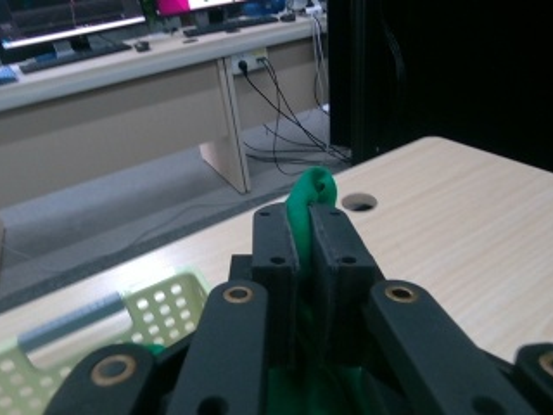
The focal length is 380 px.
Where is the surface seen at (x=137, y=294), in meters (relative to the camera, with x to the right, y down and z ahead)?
(-0.116, 0.073, 0.309)

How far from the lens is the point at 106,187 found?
2.176 meters

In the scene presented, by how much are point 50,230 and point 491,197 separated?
1958 mm

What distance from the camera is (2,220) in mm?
1982

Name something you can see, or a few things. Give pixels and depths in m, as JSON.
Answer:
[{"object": "green cloth", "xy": [313, 185], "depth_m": 0.131}]

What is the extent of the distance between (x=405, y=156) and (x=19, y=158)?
138.2cm

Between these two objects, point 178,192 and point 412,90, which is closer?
point 412,90

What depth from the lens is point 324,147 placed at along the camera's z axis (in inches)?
83.61

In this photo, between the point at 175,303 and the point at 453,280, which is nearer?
the point at 175,303

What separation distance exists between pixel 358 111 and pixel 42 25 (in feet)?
4.561

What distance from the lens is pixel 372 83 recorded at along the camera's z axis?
1.477 m

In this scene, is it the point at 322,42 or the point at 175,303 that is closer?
the point at 175,303

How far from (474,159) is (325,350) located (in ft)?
1.984

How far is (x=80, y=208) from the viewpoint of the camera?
2003mm

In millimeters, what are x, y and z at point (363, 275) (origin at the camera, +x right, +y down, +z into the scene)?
(18, 14, 78)

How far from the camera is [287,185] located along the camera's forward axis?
1.914 meters

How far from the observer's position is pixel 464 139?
4.261 feet

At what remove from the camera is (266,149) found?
7.433ft
